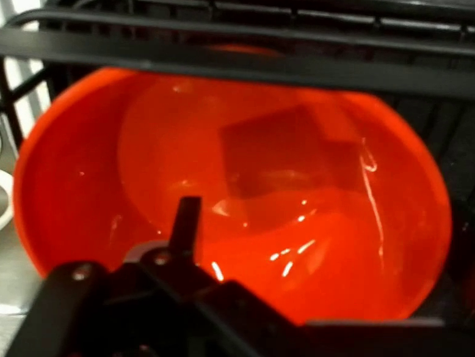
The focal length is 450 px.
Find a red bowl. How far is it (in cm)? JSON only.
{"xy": [237, 185], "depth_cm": 19.1}
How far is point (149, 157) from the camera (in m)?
0.184
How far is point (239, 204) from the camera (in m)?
0.194
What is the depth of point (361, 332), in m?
0.092
